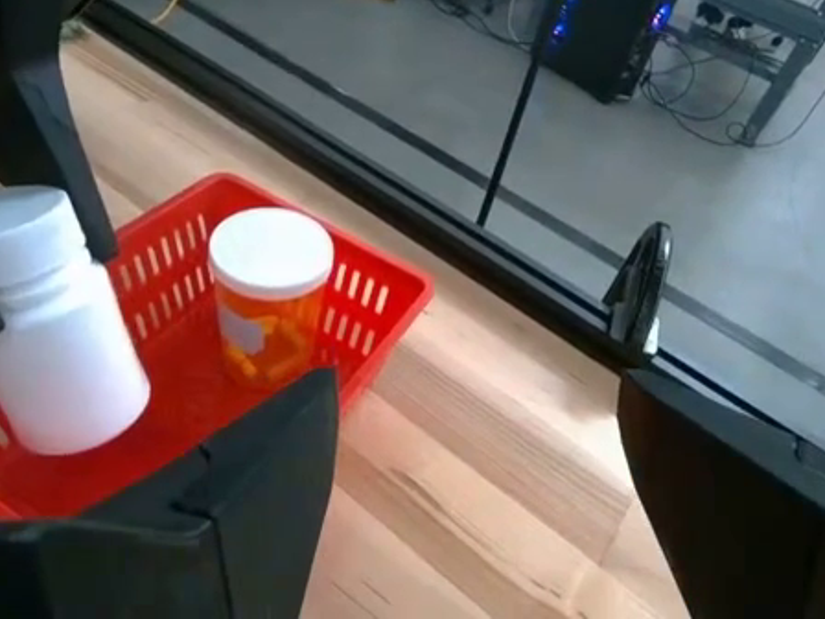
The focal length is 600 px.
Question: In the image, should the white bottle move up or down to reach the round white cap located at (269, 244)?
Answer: Up.

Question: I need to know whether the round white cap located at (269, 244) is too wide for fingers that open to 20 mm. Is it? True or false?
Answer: True.

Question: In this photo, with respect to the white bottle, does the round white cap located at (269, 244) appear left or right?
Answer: Right.

